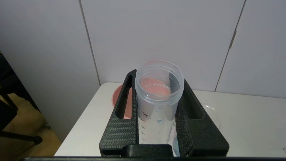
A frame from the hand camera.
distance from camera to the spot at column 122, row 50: 43.9 centimeters
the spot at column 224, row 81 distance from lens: 44.2 centimeters
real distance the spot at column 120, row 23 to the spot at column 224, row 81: 35.6 centimeters
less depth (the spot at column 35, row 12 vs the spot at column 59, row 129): The spot at column 35, row 12
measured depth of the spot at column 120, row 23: 38.9 centimeters
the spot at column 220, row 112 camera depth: 40.1 centimeters
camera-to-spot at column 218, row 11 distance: 33.5 centimeters
